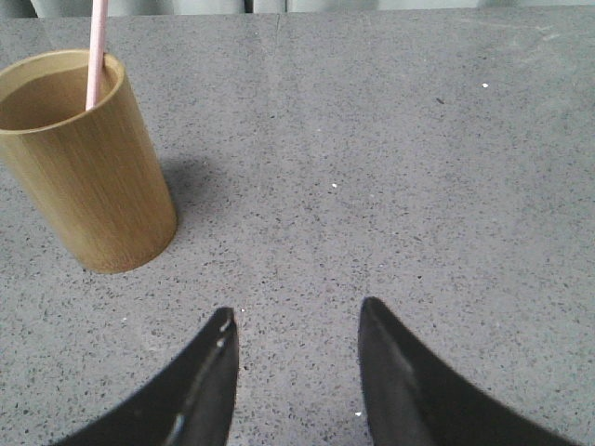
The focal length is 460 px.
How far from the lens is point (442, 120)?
16.77 inches

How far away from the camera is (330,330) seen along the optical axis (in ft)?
0.95

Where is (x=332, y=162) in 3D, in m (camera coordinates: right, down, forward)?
(0.033, -0.043, 0.395)

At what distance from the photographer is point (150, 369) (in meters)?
0.28

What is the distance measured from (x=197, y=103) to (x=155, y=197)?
0.603 ft

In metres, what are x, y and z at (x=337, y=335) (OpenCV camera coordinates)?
(0.027, 0.078, 0.289)

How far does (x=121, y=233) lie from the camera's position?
296 millimetres

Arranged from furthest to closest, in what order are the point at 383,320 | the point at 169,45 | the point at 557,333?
the point at 169,45, the point at 557,333, the point at 383,320

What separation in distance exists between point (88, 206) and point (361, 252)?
18.2 cm

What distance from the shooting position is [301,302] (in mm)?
306

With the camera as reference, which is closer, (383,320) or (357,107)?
(383,320)

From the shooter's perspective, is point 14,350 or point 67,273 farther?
point 67,273

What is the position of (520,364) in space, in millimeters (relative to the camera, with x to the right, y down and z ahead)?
(133, 90, 272)

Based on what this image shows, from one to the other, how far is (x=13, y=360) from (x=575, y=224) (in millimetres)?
393

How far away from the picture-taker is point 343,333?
0.29 meters

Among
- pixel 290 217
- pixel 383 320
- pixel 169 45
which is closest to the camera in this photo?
pixel 383 320

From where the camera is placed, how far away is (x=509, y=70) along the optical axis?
0.47 m

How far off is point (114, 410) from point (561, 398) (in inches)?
10.57

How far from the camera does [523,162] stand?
1.261 ft

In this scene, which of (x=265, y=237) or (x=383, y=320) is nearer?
(x=383, y=320)

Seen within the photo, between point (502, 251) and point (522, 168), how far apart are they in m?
0.09

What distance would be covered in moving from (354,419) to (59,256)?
0.24m

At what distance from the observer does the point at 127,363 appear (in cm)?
28.2
